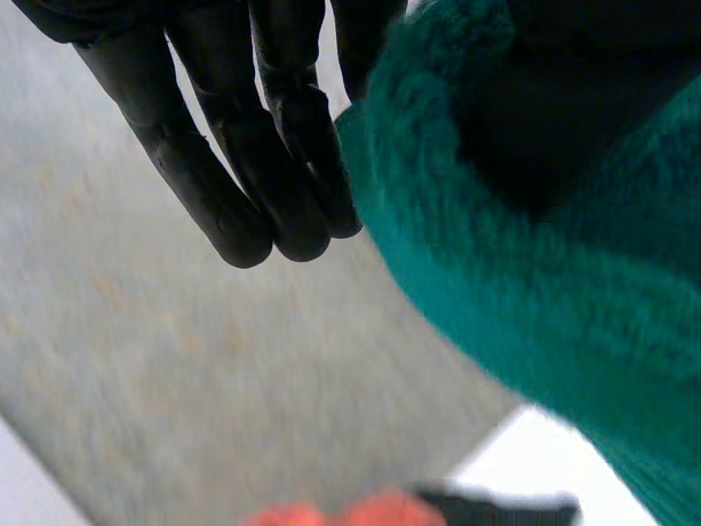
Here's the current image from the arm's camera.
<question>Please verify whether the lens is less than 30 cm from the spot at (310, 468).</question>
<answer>Nope.</answer>
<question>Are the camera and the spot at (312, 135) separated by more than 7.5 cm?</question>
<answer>Yep.</answer>
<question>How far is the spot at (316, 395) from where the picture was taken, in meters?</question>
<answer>0.711 m.</answer>
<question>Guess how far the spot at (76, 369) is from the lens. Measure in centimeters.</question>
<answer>65.4 cm.</answer>
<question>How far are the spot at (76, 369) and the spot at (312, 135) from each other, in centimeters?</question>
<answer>68.0 cm.</answer>
